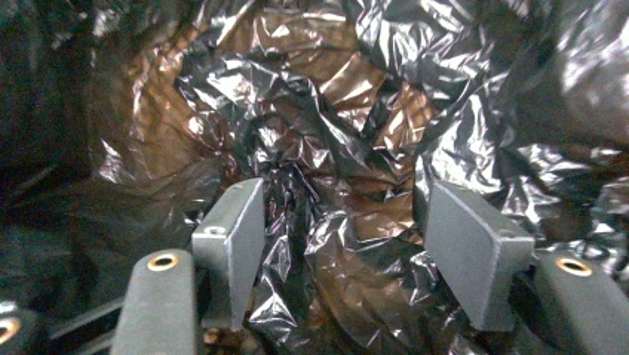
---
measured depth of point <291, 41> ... 225 millimeters
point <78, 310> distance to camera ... 100 millimeters
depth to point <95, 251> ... 123 millimeters
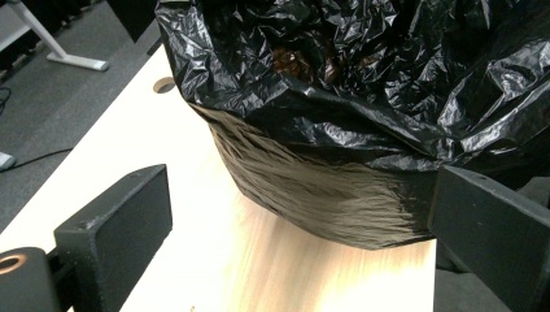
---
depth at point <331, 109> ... 118 millimeters
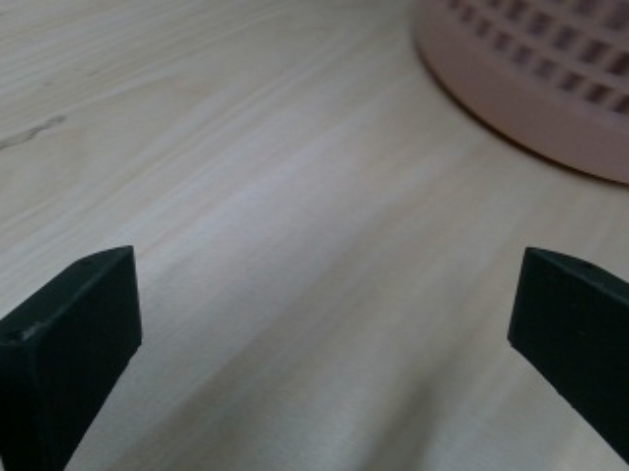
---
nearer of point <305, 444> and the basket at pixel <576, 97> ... point <305, 444>
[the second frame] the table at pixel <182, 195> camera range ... 430 millimeters
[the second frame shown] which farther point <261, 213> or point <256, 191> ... point <261, 213>
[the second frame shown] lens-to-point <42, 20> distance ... 1960 millimeters
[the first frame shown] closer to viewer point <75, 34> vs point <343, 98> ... point <75, 34>
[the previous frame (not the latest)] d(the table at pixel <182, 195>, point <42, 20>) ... 2363 millimeters
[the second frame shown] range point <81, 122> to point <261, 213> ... 1567 millimeters
